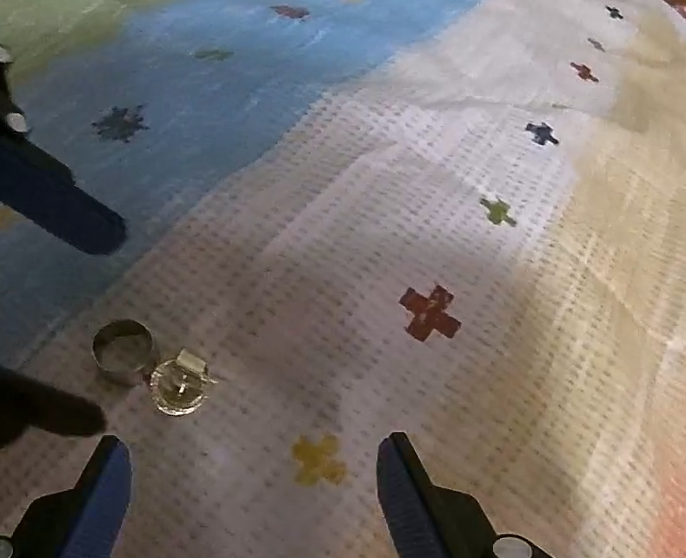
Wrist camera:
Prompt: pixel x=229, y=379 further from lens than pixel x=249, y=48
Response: no

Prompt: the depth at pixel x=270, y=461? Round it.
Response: ~5 inches

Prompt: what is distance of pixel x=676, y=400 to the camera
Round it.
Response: ~7 inches

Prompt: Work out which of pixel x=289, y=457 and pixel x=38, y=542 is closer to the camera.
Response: pixel x=38, y=542

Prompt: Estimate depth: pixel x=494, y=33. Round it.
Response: ~11 inches

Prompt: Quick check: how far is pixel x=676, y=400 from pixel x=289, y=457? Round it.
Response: ~6 inches

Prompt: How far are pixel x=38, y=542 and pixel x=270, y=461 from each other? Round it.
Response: ~3 inches

